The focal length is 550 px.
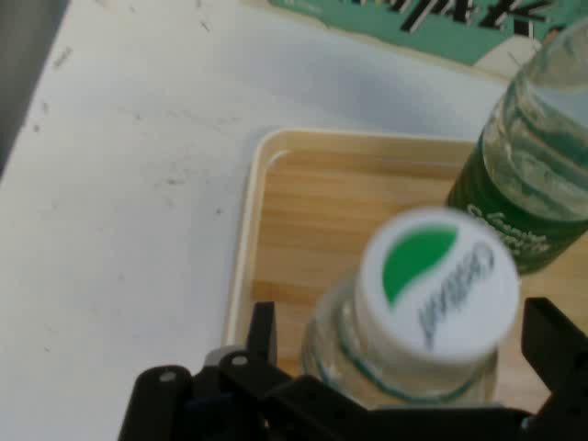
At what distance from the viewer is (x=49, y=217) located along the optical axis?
0.333 meters

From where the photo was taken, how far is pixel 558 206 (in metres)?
0.212

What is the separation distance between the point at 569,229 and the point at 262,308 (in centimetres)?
13.6

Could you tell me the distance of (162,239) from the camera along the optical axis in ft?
1.073

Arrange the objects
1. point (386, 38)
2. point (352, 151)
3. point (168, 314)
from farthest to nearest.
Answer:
point (386, 38) > point (352, 151) > point (168, 314)

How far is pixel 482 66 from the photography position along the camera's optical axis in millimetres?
367

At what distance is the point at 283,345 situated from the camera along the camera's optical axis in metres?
0.298

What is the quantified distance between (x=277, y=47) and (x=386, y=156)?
0.371 ft

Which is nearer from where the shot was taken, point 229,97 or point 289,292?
point 289,292

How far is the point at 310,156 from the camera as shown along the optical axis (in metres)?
0.344

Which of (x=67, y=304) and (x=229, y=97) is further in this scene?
(x=229, y=97)

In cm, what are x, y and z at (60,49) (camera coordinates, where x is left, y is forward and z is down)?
(16.1, 38.5, -11.7)

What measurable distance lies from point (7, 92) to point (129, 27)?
0.365 metres

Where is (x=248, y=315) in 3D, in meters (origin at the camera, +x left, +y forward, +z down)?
(0.025, 0.306, 0.053)

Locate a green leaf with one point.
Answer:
[417,260]

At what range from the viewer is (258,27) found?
0.390m

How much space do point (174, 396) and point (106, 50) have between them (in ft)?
1.071

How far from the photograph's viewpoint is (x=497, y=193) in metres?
0.227
